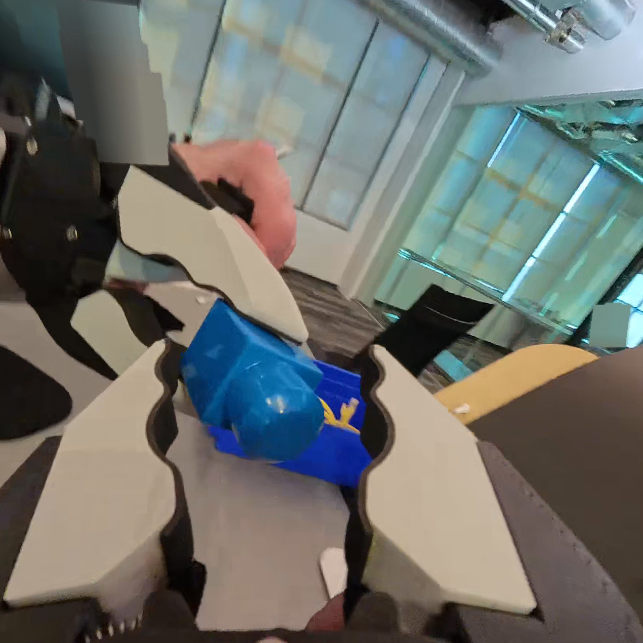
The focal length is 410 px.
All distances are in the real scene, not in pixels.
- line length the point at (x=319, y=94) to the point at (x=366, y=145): 0.78 m
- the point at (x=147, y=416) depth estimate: 0.09 m
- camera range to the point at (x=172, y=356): 0.12 m
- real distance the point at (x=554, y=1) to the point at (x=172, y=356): 4.33 m
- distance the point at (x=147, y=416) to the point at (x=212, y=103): 5.30 m
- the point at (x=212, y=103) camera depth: 4.71 m
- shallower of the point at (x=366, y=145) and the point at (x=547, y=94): the point at (x=547, y=94)
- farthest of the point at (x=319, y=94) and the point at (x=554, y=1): the point at (x=319, y=94)
